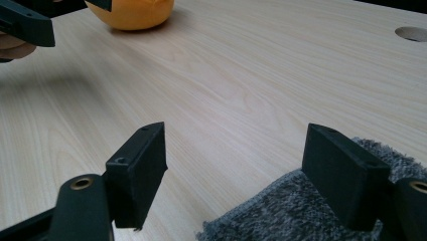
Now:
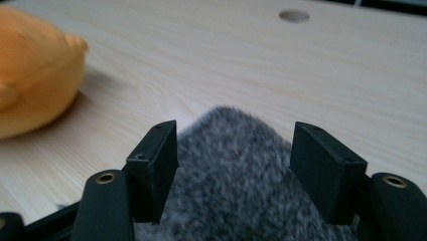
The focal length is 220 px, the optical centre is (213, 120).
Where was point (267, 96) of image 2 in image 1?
[400, 130]
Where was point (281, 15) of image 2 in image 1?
[397, 33]
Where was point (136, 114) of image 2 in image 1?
[249, 128]
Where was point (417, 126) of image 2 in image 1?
out of view
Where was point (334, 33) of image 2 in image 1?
out of view
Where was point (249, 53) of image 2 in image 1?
[366, 74]
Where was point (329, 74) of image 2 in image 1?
out of view
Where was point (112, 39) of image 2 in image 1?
[211, 42]
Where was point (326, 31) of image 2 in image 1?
out of view
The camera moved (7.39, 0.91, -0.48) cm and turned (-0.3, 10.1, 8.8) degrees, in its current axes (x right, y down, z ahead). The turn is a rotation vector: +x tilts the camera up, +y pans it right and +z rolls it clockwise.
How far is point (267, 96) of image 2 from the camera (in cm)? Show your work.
In image 1: (400, 130)
Lens distortion: small
Corrected for the turn = (400, 130) rotated by (0.3, -10.1, -8.8) degrees = (341, 105)
Disparity in x = 341 - 267 = 74 px
Pixels from centre = 341 - 213 = 128 px
Depth = (focal length × move right - pixels from centre × move ahead) / disparity = (220 × 7.39 - 128 × (-0.48)) / 74 = (1625.8 - (-61.44)) / 74 = 1687.24 / 74 = 22.8 cm
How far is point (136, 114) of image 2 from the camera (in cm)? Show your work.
In image 1: (249, 128)
Lens distortion: small
Corrected for the turn = (249, 128) rotated by (0.3, -10.1, -8.8) degrees = (211, 124)
Disparity in x = 211 - 136 = 75 px
Pixels from centre = 211 - 213 = -2 px
Depth = (focal length × move right - pixels from centre × move ahead) / disparity = (220 × 7.39 - (-2) × (-0.48)) / 75 = (1625.8 - 0.96) / 75 = 1624.84 / 75 = 21.7 cm
